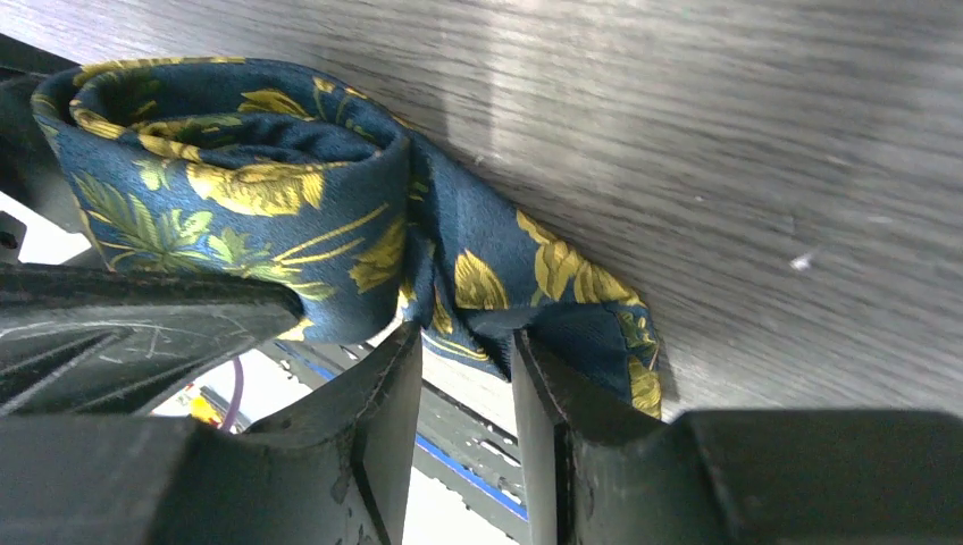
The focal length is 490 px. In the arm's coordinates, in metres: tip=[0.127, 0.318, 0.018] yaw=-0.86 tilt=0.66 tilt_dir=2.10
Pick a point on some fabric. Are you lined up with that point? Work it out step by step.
Fabric: pixel (245, 170)
Going straight down, the gripper lands at: (465, 338)
Gap right in the picture: about -0.028 m
Gap up in the picture: about 0.065 m
Picture right, in the arm's axes = (cos(yaw), sin(yaw)) = (cos(-0.86), sin(-0.86)) = (0.652, -0.758)
Picture up, in the arm's axes = (-sin(yaw), cos(yaw)) = (0.758, 0.652)
Move = gap right * picture right + gap up * picture up = -0.028 * (0.652, -0.758) + 0.065 * (0.758, 0.652) = (0.031, 0.064) m
Target = tip + move = (0.127, 0.318) + (0.031, 0.064) = (0.158, 0.382) m
Length of the move = sqrt(0.031^2 + 0.064^2) = 0.071 m
Lined up (within 0.02 m)? 0.071 >= 0.02, so no
